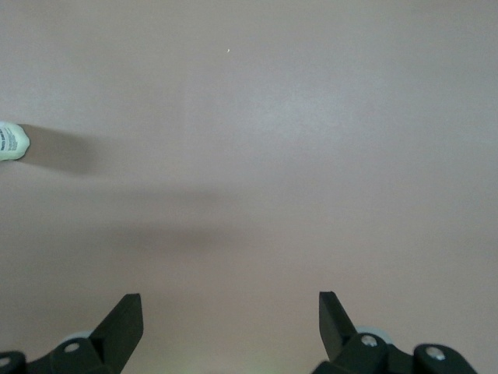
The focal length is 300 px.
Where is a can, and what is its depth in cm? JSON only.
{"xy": [12, 142], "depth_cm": 52.7}
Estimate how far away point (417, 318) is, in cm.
65.9
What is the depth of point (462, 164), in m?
0.617
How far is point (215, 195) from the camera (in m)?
0.608
